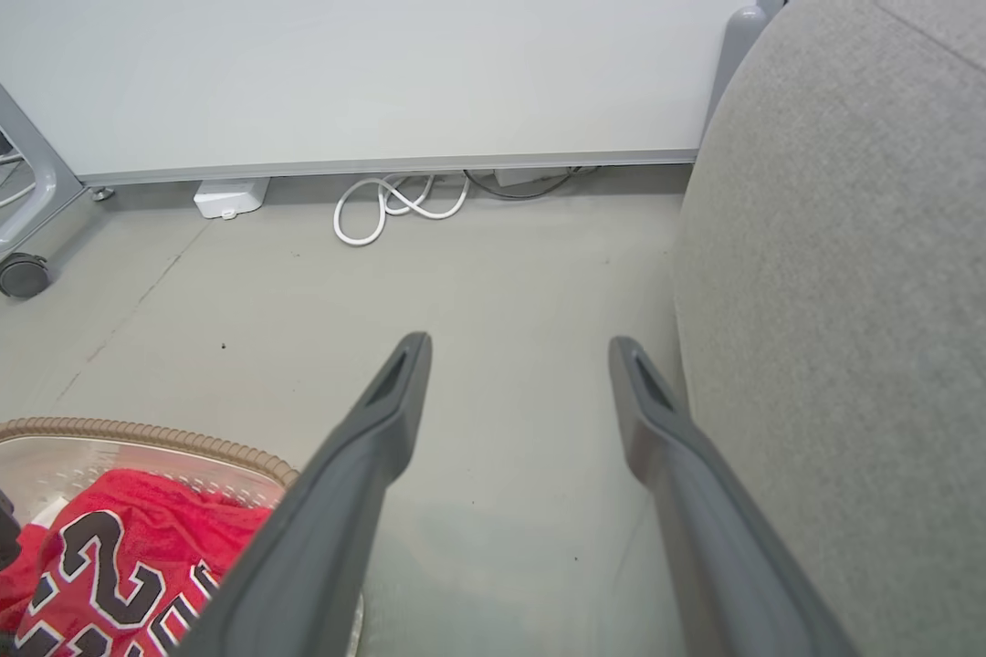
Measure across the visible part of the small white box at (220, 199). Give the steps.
Actual size ≈ 10.2 cm
Edges: (194, 200), (264, 198)
Size in the image = √((264 - 194)² + (200 - 198)²) = 70 px
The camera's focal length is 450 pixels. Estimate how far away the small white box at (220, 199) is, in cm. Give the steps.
Depth = focal length · actual size / size in the image = 450 · 10.2 / 70 = 65.6 cm
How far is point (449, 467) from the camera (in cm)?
40.5
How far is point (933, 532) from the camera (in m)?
0.099
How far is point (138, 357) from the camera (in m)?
0.511
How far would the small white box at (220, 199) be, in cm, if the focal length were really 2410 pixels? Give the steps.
Depth = focal length · actual size / size in the image = 2410 · 10.2 / 70 = 351.2 cm
